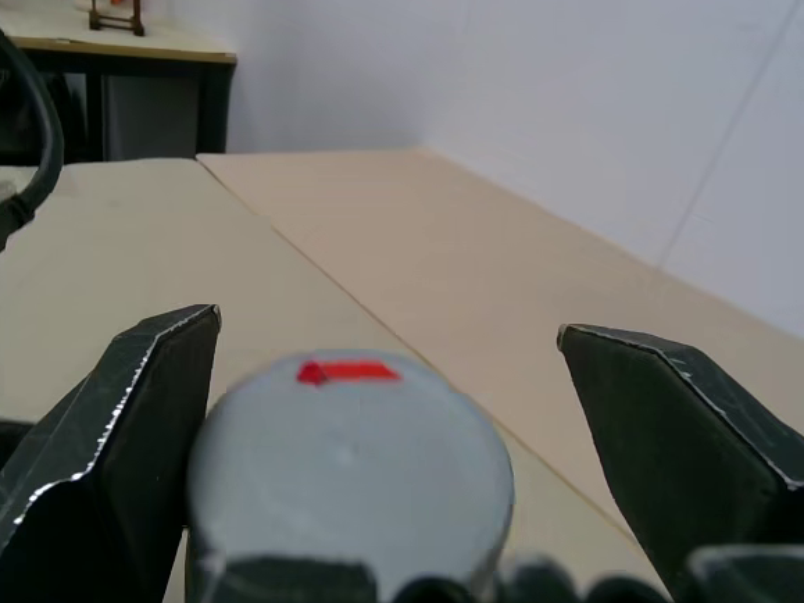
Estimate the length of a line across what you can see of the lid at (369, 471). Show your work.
Real size: about 4.3 cm
Edge pixels: (203, 429), (509, 508)
Size in pixels = sqrt((509 - 203)^2 + (508 - 429)^2) = 316 px
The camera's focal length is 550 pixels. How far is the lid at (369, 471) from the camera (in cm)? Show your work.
Distance from the camera = focal length * real size / size in pixels = 550 * 4.3 / 316 = 7.5 cm
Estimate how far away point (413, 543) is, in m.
0.061
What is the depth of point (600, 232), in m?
0.666
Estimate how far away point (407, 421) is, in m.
0.075
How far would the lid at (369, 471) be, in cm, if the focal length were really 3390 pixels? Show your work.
Distance from the camera = focal length * real size / size in pixels = 3390 * 4.3 / 316 = 46.1 cm
